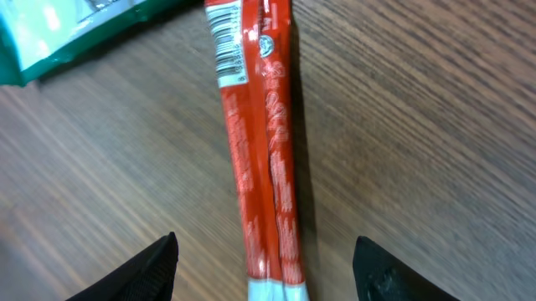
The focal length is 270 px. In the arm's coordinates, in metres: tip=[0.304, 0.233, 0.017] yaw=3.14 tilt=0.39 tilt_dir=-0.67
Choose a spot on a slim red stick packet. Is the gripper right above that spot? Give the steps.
Slim red stick packet: at (260, 150)
Where the gripper would land: (277, 227)
Offset right in the image ≈ -0.007 m
Offset up in the image ≈ 0.032 m
Image right, in the arm's axes = (cos(yaw), sin(yaw)) = (cos(3.14), sin(3.14)) = (-1.000, 0.002)
Image up, in the arm's axes = (-sin(yaw), cos(yaw)) = (-0.002, -1.000)
Move = offset right · image right + offset up · image up = -0.007 · (-1.000, 0.002) + 0.032 · (-0.002, -1.000) = (0.007, -0.032) m
Goal = tip + move = (0.304, 0.233) + (0.007, -0.032) = (0.311, 0.201) m
Distance to move = √(0.007² + (-0.032)²) = 0.033 m
Lined up (within 0.02 m)? 0.033 ≥ 0.02, so no
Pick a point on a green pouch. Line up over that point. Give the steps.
Green pouch: at (50, 34)
Where the gripper would land: (277, 227)
Offset right in the image ≈ -0.120 m
Offset up in the image ≈ 0.083 m
Image right, in the arm's axes = (cos(yaw), sin(yaw)) = (cos(3.14), sin(3.14)) = (-1.000, 0.002)
Image up, in the arm's axes = (-sin(yaw), cos(yaw)) = (-0.002, -1.000)
Move = offset right · image right + offset up · image up = -0.120 · (-1.000, 0.002) + 0.083 · (-0.002, -1.000) = (0.120, -0.083) m
Goal = tip + move = (0.304, 0.233) + (0.120, -0.083) = (0.424, 0.150) m
Distance to move = √(0.120² + (-0.083)²) = 0.146 m
Lined up to begin with (within 0.02 m)? 0.146 ≥ 0.02, so no
